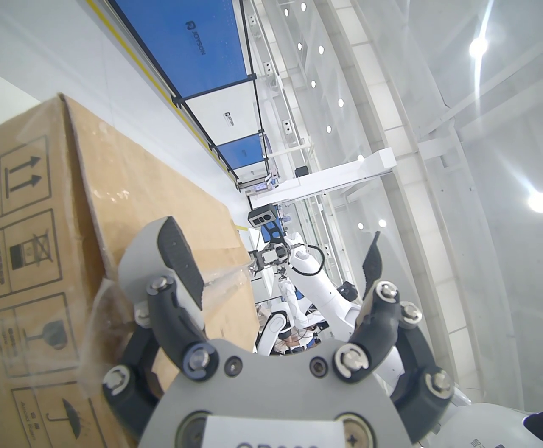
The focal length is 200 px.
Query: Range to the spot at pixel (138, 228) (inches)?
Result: About 4.8 inches from the camera.
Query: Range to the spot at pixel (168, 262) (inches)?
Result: About 3.3 inches from the camera.
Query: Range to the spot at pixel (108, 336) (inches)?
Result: About 3.3 inches from the camera.
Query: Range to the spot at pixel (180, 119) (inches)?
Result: About 104.8 inches from the camera.
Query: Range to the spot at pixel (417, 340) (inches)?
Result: About 2.9 inches from the camera.
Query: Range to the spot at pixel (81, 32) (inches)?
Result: About 45.7 inches from the camera.
